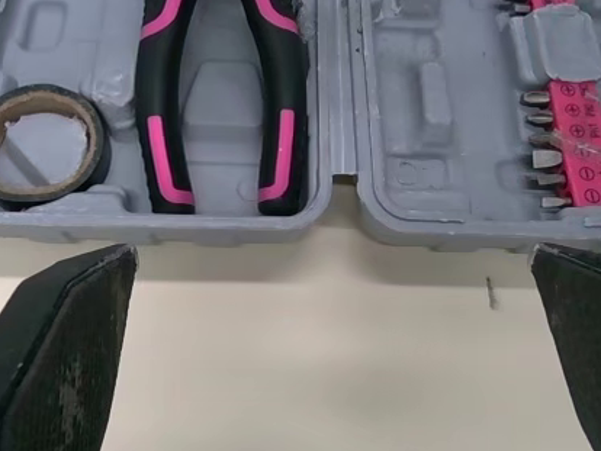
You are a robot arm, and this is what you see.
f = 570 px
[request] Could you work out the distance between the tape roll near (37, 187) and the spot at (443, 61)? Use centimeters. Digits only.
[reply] 14.5
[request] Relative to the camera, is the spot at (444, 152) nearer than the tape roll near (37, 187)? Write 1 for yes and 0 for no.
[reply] 0
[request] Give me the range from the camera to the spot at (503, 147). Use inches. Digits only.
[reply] 7.8
